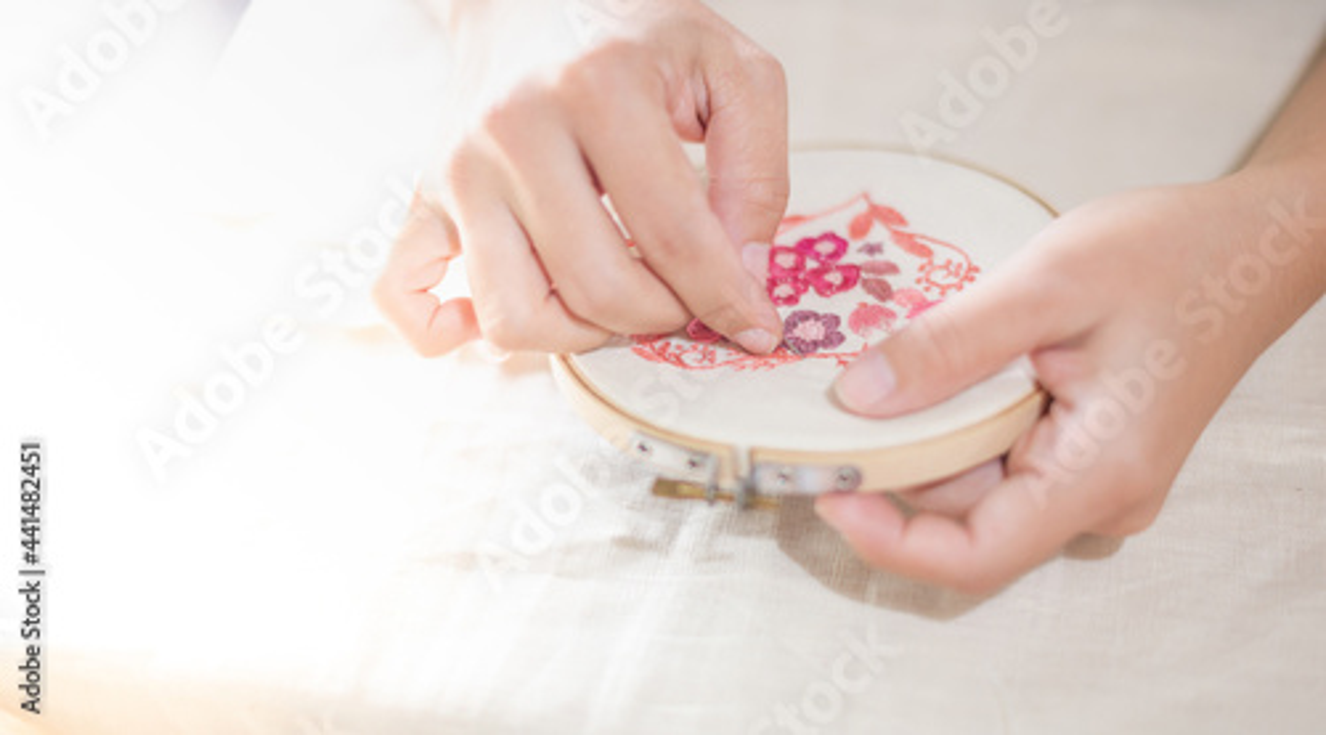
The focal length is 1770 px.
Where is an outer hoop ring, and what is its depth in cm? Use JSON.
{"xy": [863, 463], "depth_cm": 49.7}
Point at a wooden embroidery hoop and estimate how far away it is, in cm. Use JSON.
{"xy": [791, 463], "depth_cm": 50.1}
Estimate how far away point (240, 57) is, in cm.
67.6
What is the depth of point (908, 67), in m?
0.735
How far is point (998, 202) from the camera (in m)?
0.599
